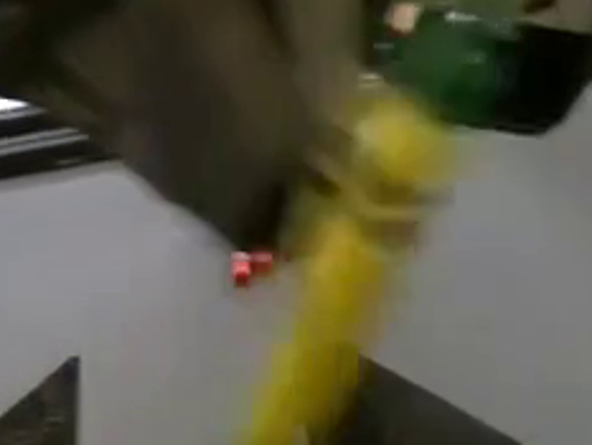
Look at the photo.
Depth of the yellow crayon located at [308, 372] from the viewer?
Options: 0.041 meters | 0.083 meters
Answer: 0.083 meters
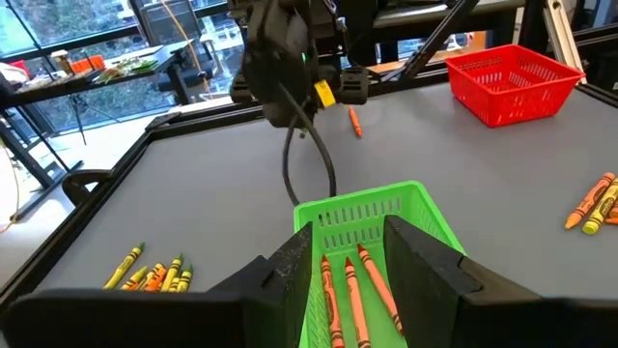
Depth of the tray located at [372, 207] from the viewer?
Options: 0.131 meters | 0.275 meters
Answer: 0.275 meters
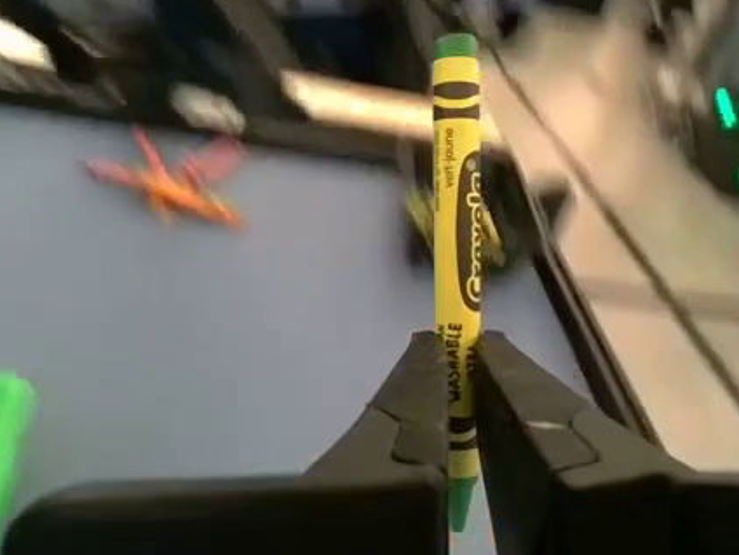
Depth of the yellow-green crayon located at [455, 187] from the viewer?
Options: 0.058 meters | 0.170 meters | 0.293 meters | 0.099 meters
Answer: 0.099 meters
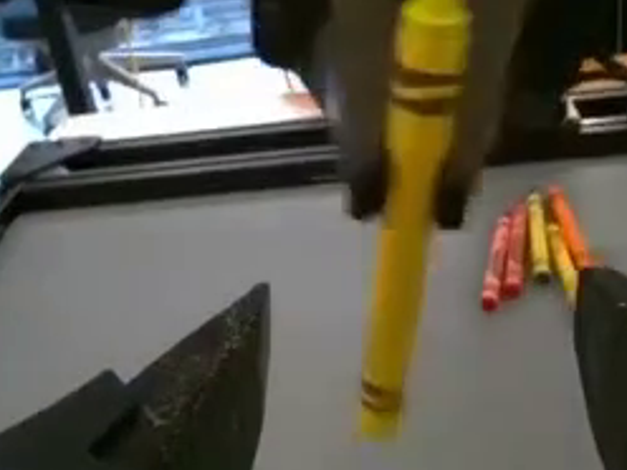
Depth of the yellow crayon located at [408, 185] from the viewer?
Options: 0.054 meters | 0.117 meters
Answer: 0.117 meters
